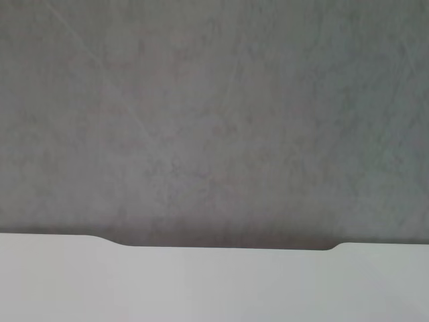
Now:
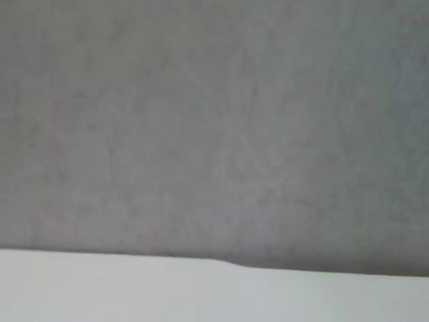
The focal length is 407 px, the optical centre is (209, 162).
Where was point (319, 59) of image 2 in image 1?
[217, 10]
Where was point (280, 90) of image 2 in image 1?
[168, 48]
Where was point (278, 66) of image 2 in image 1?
[165, 16]
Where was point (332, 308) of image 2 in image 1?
[199, 303]
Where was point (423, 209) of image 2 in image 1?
[320, 181]
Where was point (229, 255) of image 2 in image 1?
[109, 228]
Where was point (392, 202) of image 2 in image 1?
[289, 174]
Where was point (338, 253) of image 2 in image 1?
[228, 223]
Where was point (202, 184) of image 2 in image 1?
[72, 155]
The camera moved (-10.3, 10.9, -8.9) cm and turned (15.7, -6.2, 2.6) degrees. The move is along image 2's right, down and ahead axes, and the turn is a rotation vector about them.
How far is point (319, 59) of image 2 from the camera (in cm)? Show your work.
In image 1: (217, 10)
Lens distortion: small
Without the rotation = (217, 10) rotated by (-15.7, 6.2, -2.6) degrees = (256, 126)
Shift in y = 126 - 59 = 67 px
Pixels from centre = 126 - 162 = -36 px
Depth = (focal length * move down - pixels from centre * move ahead) / shift = (407 * 10.9 - (-36) * (-8.9)) / 67 = (4436.3 - 320.4) / 67 = 4115.9 / 67 = 61.4 cm
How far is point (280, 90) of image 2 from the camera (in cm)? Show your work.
In image 1: (168, 48)
Lens distortion: small
Without the rotation = (168, 48) rotated by (-15.7, 6.2, -2.6) degrees = (211, 164)
Shift in y = 164 - 90 = 74 px
Pixels from centre = 164 - 162 = 2 px
Depth = (focal length * move down - pixels from centre * move ahead) / shift = (407 * 10.9 - 2 * (-8.9)) / 74 = (4436.3 - (-17.8)) / 74 = 4454.1 / 74 = 60.2 cm
